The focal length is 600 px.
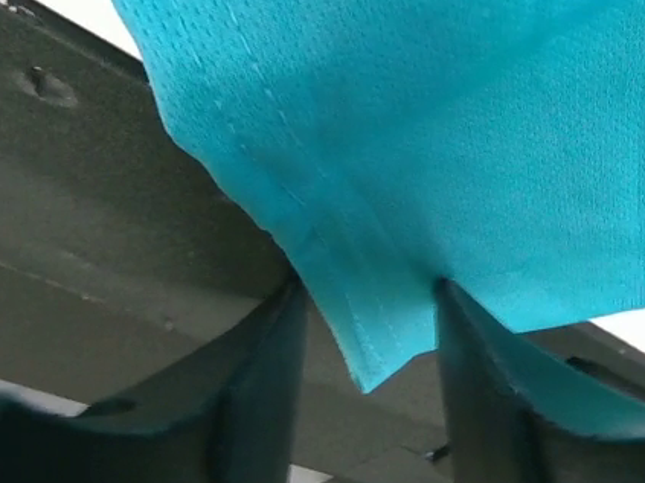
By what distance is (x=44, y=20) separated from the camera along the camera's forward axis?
102mm

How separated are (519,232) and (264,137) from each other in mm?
63

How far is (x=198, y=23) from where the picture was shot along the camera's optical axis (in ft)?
0.284

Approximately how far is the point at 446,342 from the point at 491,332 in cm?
2.0

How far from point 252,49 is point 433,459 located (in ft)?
0.538

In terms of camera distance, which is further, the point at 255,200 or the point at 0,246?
the point at 0,246

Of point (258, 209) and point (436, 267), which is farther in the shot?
point (436, 267)

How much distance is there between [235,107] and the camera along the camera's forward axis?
9.7 cm

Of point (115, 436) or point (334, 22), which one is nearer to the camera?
point (115, 436)

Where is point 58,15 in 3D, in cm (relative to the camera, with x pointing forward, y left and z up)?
(10.2, 4.4, 3.7)

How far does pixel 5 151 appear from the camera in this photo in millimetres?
120

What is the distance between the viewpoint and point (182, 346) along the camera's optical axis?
0.166 metres

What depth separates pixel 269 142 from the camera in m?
0.104

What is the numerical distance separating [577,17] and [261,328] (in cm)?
7.5

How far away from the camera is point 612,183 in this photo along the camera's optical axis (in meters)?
0.120

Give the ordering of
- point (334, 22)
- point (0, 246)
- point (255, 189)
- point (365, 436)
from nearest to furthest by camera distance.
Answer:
point (334, 22) → point (255, 189) → point (0, 246) → point (365, 436)

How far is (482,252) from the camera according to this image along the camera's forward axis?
0.136 meters

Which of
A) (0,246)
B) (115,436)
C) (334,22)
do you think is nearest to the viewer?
(115,436)

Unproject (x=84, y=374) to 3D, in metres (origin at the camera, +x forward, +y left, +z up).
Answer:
(0.176, 0.067, -0.037)

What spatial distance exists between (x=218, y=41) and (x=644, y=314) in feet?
0.440

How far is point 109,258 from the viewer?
0.462 feet

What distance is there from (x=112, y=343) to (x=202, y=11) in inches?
4.21

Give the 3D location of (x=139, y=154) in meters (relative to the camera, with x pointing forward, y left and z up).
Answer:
(0.120, 0.036, 0.017)
